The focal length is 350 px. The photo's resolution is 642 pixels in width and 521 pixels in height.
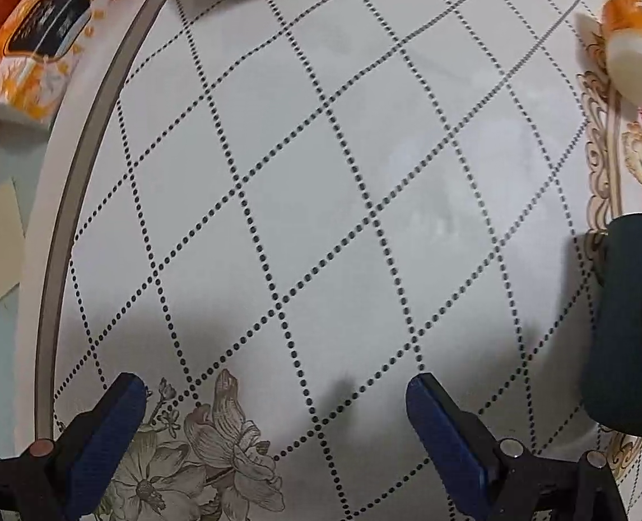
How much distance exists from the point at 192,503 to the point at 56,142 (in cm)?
24.2

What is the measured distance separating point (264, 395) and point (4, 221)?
22.3 cm

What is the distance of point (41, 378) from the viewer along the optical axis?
0.519ft

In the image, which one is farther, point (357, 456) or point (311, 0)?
point (311, 0)

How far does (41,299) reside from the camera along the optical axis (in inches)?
6.36

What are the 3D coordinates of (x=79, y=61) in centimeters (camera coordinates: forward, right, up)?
(16.1, -15.7, 14.0)

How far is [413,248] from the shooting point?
0.519 feet

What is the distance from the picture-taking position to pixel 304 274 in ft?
0.52

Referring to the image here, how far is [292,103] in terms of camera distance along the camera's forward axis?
0.17 metres

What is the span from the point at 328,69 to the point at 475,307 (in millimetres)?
144

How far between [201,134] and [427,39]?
14.4 centimetres

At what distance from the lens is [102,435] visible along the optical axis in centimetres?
6.9

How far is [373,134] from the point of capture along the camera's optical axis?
16.3cm

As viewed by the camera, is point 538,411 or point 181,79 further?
point 181,79

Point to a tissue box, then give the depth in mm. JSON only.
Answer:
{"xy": [42, 43], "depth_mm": 127}

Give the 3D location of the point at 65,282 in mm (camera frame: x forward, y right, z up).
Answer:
(163, -151, -12)

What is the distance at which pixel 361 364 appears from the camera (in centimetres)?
15.5

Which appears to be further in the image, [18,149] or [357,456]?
[18,149]

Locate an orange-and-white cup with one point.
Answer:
(641, 43)
